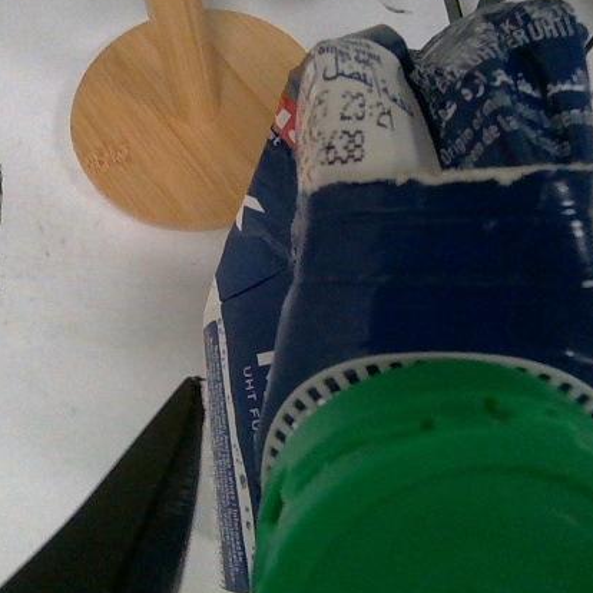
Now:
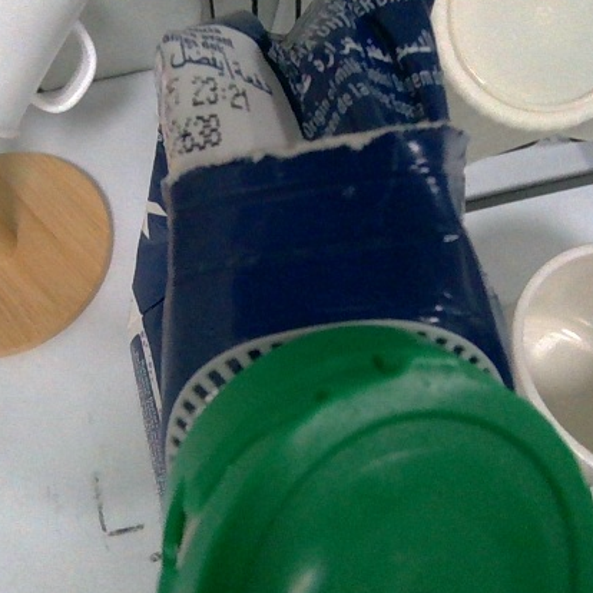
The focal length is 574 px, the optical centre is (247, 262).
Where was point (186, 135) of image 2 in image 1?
moved
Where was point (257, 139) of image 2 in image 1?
moved
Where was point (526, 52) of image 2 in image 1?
out of view
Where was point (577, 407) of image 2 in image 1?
out of view
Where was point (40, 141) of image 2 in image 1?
[241, 3]
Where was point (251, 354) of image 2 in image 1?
moved
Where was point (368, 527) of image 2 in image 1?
on the gripper
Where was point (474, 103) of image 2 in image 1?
out of view
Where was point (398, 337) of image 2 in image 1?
on the gripper
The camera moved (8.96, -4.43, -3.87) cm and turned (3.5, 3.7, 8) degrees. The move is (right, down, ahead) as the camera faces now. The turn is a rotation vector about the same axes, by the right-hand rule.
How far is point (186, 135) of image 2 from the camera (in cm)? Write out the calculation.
In image 1: it moved, so can't triangulate
Estimated depth: about 6.7 cm
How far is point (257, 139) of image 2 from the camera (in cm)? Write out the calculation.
In image 1: it moved, so can't triangulate
Estimated depth: about 6.7 cm
